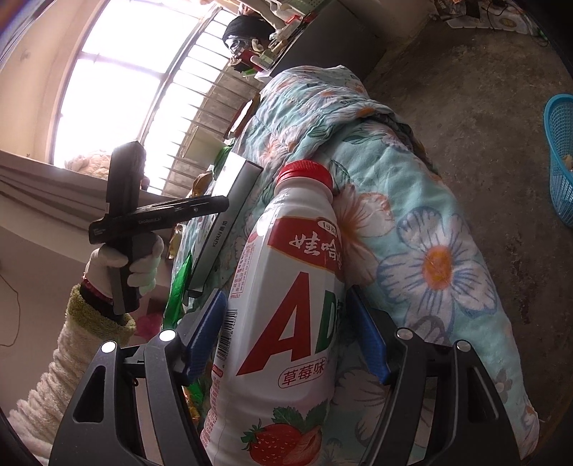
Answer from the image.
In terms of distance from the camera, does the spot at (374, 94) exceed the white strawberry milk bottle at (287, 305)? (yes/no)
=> yes
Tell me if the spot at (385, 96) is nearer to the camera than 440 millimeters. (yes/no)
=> no
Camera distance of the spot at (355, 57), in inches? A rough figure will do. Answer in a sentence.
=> The camera is separated from the spot at (355, 57) by 31 inches.
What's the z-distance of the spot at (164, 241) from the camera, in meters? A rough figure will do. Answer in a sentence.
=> The distance between the lens and the spot at (164, 241) is 1.53 meters.
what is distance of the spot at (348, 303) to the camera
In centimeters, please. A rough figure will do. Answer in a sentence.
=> From the viewpoint of this photo, the spot at (348, 303) is 11 centimeters away.
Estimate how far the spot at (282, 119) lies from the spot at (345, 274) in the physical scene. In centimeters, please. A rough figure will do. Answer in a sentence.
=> From the spot at (345, 274) to the spot at (282, 119) it is 20 centimeters.
